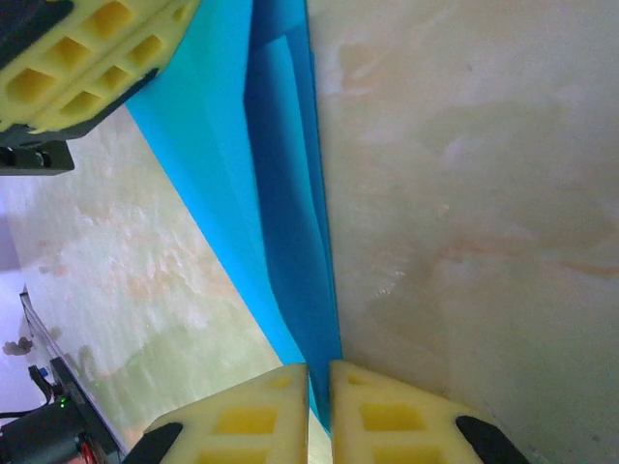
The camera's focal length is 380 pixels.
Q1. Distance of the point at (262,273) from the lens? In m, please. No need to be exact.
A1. 0.10 meters

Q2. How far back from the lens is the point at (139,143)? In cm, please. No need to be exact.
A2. 15 centimeters

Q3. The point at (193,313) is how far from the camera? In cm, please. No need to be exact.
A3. 15 centimeters

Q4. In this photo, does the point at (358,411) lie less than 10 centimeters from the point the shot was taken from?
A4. Yep

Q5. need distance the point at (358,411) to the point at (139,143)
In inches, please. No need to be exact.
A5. 5 inches

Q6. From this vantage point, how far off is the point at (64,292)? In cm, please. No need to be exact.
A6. 33 centimeters

